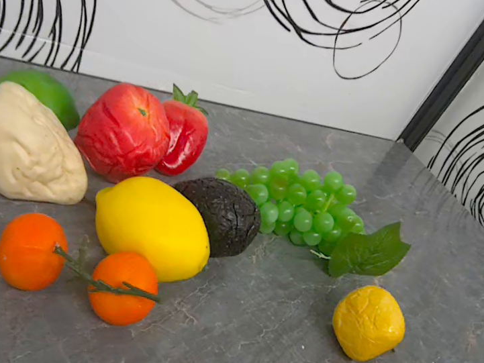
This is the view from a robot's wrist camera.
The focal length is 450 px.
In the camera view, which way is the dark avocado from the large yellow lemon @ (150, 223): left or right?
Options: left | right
right
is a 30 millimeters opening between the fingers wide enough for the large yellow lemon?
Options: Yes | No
No
